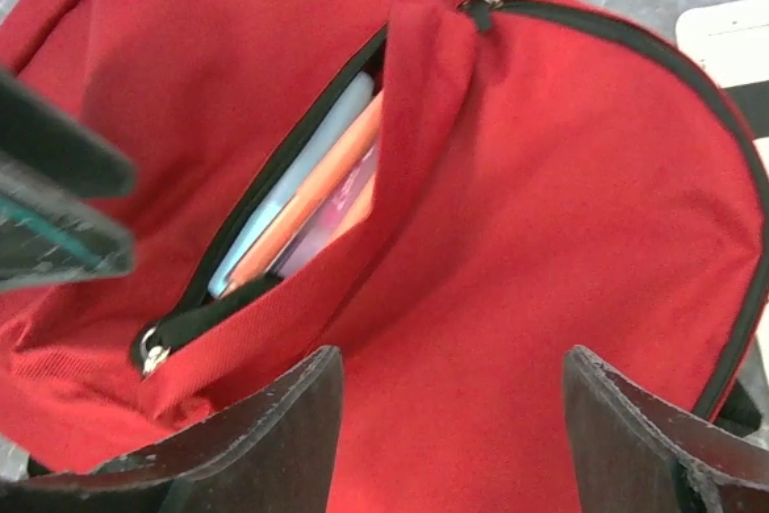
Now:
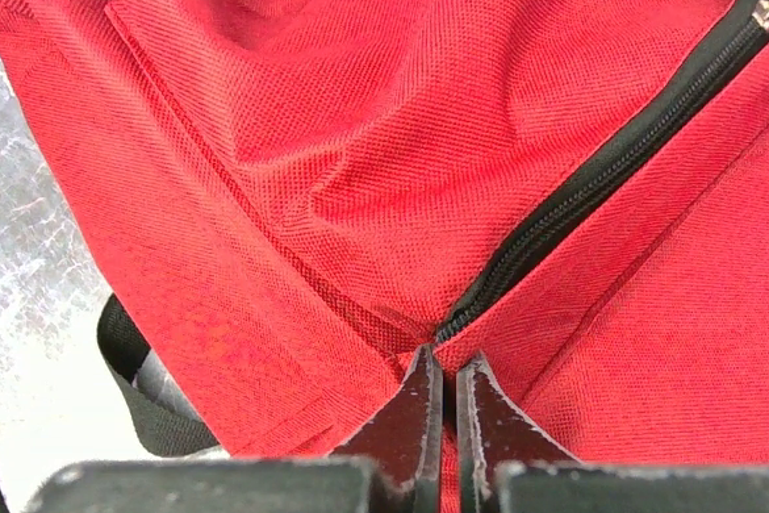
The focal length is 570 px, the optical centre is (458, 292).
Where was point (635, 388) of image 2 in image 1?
[388, 392]
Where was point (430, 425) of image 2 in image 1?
on the gripper
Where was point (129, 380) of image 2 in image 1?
out of view
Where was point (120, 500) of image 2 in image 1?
on the gripper
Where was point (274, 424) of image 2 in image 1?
out of view
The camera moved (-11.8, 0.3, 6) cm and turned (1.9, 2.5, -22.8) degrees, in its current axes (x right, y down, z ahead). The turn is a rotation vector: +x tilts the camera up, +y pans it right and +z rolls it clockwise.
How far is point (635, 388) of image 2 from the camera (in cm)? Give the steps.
Match in image 1: (388, 392)
Lens distortion: small
Without the rotation = (388, 392) rotated by (-1.9, -2.5, 22.8) degrees = (325, 372)
Parallax in x = 325 - 635 = -310 px
Pixels from centre = 325 - 458 = -133 px
Depth = (focal length * move right - pixels from centre * move ahead) / parallax = (570 * (-11.8) - (-133) * 6) / (-310) = (-6726 - (-798)) / (-310) = -5928 / (-310) = 19.1 cm
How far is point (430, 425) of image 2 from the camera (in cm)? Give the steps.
Match in image 1: it moves with the camera, so can't triangulate
Depth ≈ 9.3 cm
